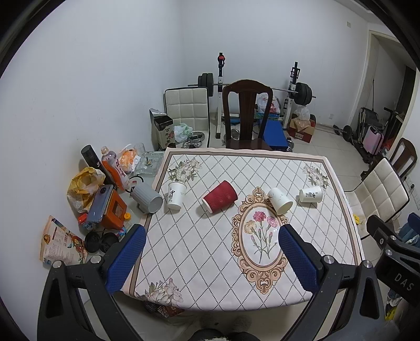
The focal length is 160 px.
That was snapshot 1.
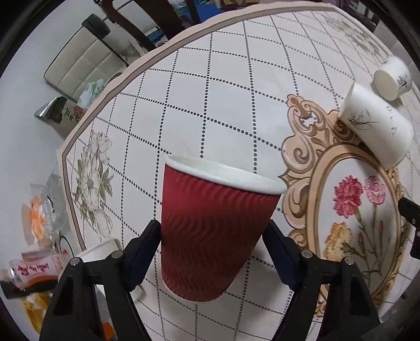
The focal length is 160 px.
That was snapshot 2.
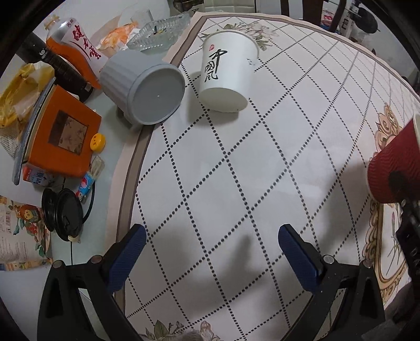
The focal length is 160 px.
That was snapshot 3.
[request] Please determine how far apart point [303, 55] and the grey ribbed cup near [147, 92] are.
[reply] 0.264 metres.
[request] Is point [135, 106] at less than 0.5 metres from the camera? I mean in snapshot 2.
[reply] Yes.
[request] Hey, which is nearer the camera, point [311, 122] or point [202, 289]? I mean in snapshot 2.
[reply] Point [202, 289].
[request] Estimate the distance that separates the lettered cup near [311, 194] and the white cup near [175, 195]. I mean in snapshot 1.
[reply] 0.525 metres.
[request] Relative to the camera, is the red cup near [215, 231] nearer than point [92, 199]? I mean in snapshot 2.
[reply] Yes.
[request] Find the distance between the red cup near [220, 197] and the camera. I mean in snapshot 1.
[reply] 0.550 metres.
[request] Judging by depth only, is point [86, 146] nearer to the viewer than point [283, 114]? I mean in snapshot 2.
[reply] No.
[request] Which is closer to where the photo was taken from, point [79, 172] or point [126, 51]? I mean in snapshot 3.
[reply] Point [126, 51].
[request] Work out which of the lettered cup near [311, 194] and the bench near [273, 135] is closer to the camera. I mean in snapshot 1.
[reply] The lettered cup.
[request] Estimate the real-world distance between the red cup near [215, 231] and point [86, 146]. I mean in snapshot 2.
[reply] 0.325 metres.
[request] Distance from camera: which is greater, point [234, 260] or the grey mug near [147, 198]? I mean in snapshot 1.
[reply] The grey mug near [147, 198].
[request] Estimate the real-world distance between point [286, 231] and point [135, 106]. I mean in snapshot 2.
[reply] 0.281 metres.
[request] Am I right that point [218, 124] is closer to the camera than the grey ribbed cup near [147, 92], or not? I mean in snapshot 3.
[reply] No.
